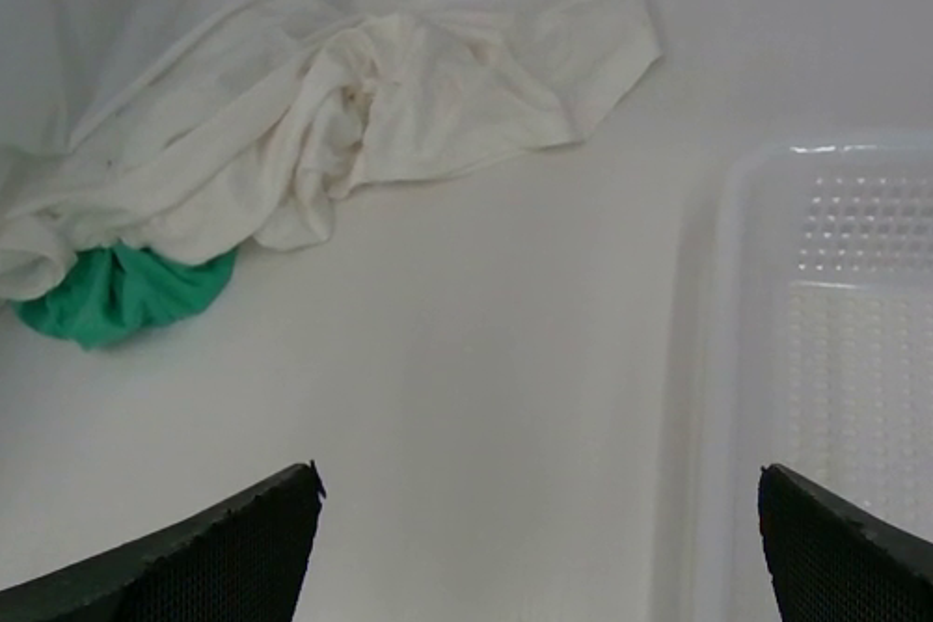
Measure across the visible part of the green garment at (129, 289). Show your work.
Actual span ≈ 16.7 cm
Edge pixels: (18, 317), (233, 264)
Span in the image = √((233 - 18)² + (317 - 264)²) = 221 px
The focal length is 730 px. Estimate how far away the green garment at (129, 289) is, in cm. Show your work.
Depth = focal length × actual span / span in the image = 730 × 16.7 / 221 = 55.2 cm
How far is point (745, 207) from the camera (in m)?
0.39
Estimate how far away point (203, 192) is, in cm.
50.4
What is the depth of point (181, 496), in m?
0.49
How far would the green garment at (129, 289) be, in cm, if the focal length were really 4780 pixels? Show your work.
Depth = focal length × actual span / span in the image = 4780 × 16.7 / 221 = 361.2 cm
